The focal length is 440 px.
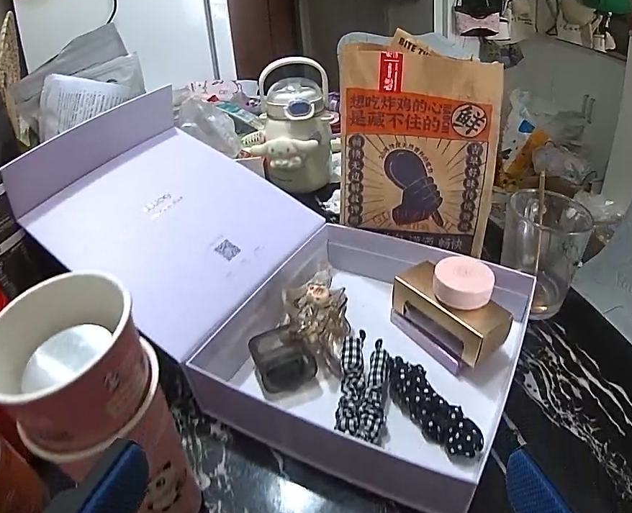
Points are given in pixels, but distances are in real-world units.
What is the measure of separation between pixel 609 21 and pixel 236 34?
9.555 ft

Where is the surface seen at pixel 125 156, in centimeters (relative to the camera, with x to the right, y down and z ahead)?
(-20.3, -11.2, 43.7)

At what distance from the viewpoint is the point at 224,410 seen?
0.32 metres

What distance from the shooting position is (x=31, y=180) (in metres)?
0.34

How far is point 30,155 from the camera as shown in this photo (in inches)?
13.18

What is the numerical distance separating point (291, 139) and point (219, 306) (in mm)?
306

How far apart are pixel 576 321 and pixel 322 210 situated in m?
0.35

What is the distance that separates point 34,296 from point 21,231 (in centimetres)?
20.3

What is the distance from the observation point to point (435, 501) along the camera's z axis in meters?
0.24

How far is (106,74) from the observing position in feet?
1.84

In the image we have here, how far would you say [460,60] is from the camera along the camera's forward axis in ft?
1.14

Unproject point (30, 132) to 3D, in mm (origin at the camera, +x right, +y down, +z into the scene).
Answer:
(-435, -205, 560)

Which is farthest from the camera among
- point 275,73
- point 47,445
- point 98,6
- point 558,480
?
point 98,6

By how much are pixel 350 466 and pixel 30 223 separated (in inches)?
13.54

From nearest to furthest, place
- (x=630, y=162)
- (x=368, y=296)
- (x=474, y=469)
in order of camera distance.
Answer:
(x=474, y=469) < (x=368, y=296) < (x=630, y=162)

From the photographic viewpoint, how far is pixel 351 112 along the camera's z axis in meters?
0.39

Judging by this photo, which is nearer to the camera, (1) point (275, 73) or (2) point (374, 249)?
(2) point (374, 249)

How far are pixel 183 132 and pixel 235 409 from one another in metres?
0.34

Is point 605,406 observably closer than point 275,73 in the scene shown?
Yes

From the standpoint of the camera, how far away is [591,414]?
301 mm

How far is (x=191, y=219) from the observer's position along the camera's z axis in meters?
0.40

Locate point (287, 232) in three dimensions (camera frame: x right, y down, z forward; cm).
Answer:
(-2.8, -2.3, 43.0)

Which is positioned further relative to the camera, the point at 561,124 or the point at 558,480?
the point at 561,124
